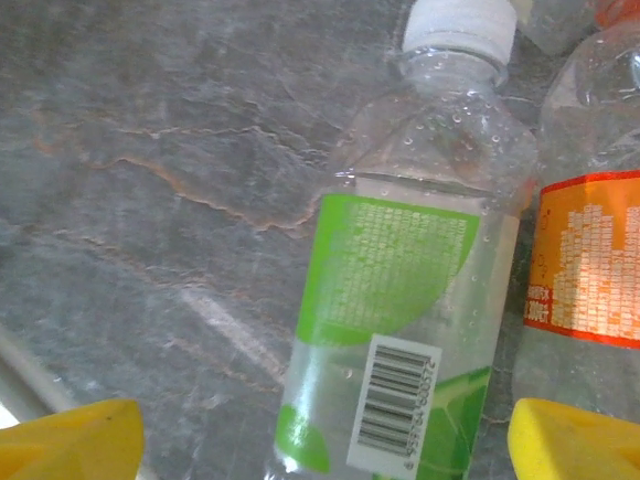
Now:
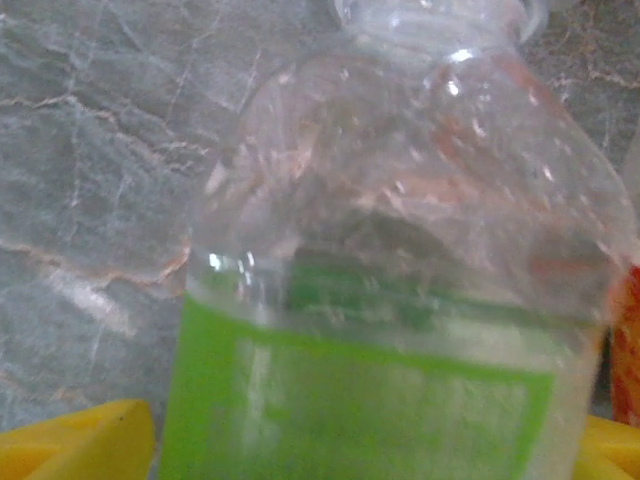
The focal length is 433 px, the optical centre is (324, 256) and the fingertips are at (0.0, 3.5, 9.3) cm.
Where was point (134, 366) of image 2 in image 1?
[276, 279]
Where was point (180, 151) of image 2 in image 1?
[311, 154]
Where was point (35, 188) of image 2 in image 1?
[234, 175]
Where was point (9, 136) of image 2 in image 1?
[223, 148]
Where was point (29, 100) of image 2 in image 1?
[235, 129]
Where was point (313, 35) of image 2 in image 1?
[389, 86]
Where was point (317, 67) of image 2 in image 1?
[387, 98]
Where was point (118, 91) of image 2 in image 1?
[280, 122]
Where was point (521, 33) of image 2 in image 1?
[495, 83]
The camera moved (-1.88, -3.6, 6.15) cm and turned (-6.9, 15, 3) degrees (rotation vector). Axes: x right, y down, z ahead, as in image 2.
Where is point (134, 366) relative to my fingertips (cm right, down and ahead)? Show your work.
Match in image 1: (276, 279)
Lens distortion: small
With the camera's turn undone = (276, 279) rotated by (6.9, -15, -3) degrees = (155, 232)
Shift in y = 232 − 366 = -134 px
Pixels from centre = 232 − 256 = -24 px
Depth = (focal length × move down − pixels from centre × move ahead) ÷ shift = (433 × (-3.6) − (-24) × 6.15) ÷ (-134) = (-1558.8 − (-147.6)) ÷ (-134) = -1411.2 ÷ (-134) = 10.5 cm
Right of the camera = (x − centre x) × depth ÷ focal length = (134 − 324) × 10.5 ÷ 433 = -4.6 cm
Down from the camera = (y − centre y) × depth ÷ focal length = (366 − 256) × 10.5 ÷ 433 = 2.7 cm
Offset = (right, down, depth) − fingertips = (-4.6, 2.7, 10.5) − (0.0, 3.5, 9.3) = (-4.6, -0.8, 1.2) cm
Between the fingers? maybe
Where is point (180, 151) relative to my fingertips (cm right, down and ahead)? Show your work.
Match in image 1: (311, 154)
Lens distortion: small
With the camera's turn undone = (311, 154) rotated by (6.9, -15, -3) degrees = (184, 95)
Shift in y = 95 − 151 = -56 px
Pixels from centre = 95 − 256 = -161 px
Depth = (focal length × move down − pixels from centre × move ahead) ÷ shift = (433 × (-3.6) − (-161) × 6.15) ÷ (-56) = (-1558.8 − (-990.15)) ÷ (-56) = -568.65 ÷ (-56) = 10.2 cm
Right of the camera = (x − centre x) × depth ÷ focal length = (180 − 324) × 10.2 ÷ 433 = -3.4 cm
Down from the camera = (y − centre y) × depth ÷ focal length = (151 − 256) × 10.2 ÷ 433 = -2.5 cm
Offset = (right, down, depth) − fingertips = (-3.4, -2.5, 10.2) − (0.0, 3.5, 9.3) = (-3.4, -6.0, 0.9) cm
Between the fingers? no
